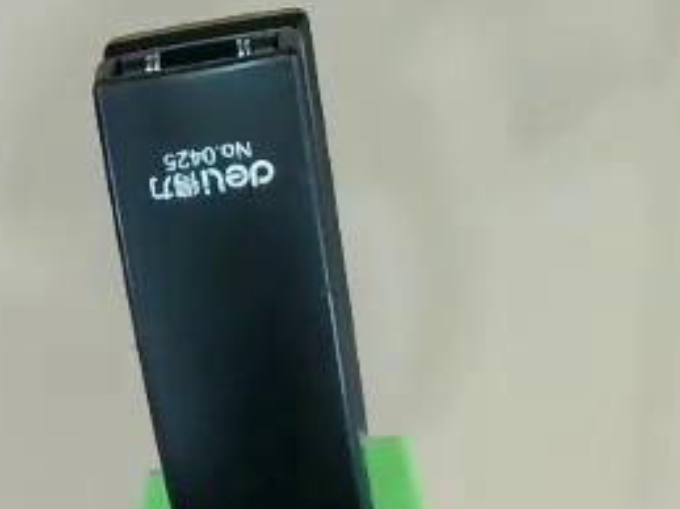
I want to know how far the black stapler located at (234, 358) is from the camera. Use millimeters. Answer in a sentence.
The scene depth at the black stapler located at (234, 358) is 120mm.
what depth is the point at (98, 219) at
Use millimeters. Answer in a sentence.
Measured from the camera, the point at (98, 219) is 318mm away.
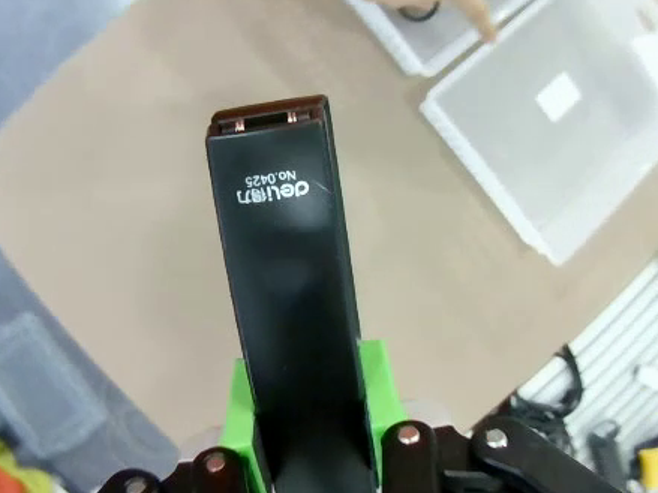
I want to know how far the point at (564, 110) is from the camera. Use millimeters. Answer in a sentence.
The scene depth at the point at (564, 110) is 557mm.
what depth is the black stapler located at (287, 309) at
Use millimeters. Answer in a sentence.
Measured from the camera, the black stapler located at (287, 309) is 117mm away.
